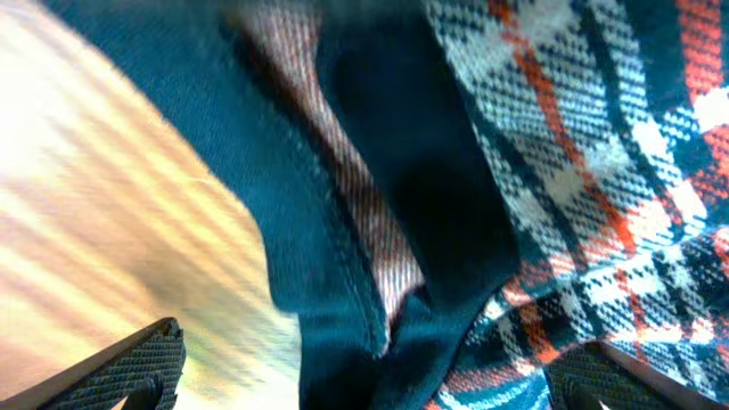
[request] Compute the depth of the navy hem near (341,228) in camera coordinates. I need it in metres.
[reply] 0.079 metres
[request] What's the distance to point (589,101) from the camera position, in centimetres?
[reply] 6.2 centimetres
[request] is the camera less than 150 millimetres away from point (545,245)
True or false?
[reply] true
